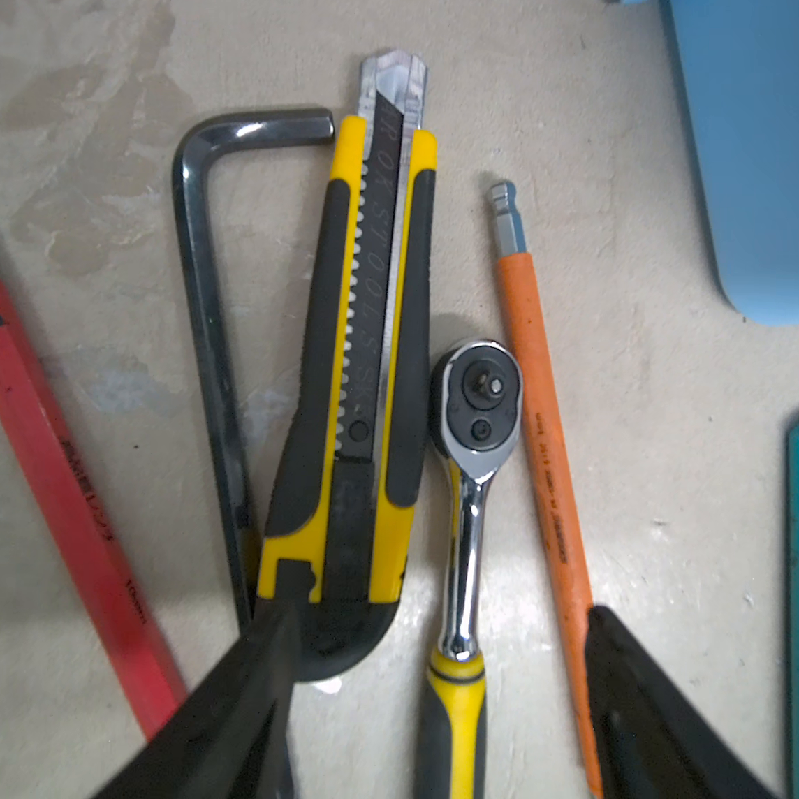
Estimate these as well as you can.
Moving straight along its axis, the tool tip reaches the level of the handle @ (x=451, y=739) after 1.0 centimetres.
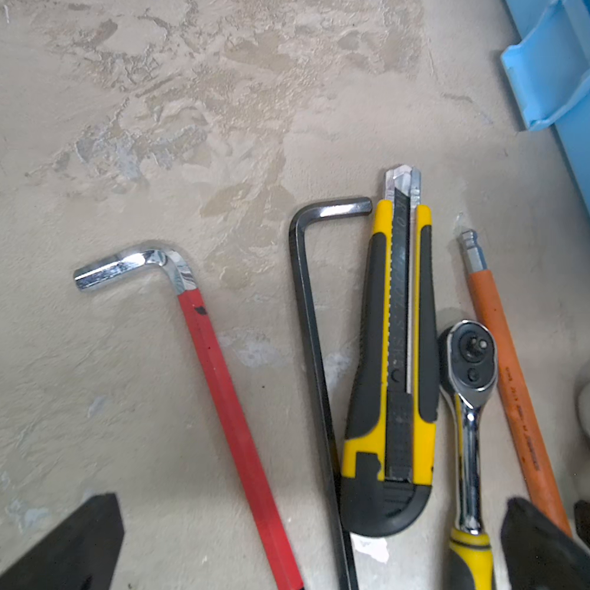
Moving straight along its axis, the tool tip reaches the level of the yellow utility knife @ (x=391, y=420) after 6.5 centimetres.
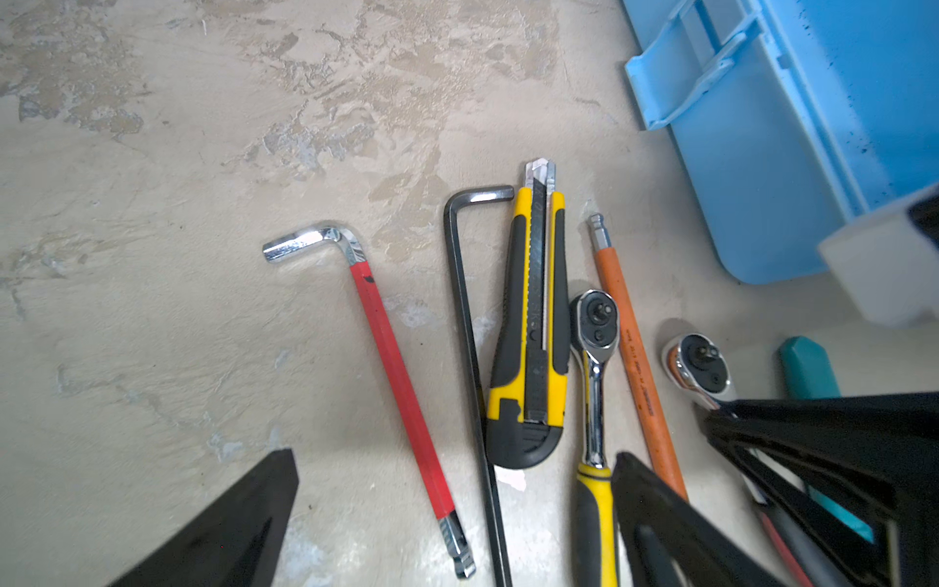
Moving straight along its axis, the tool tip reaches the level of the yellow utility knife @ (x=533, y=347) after 7.6 centimetres.
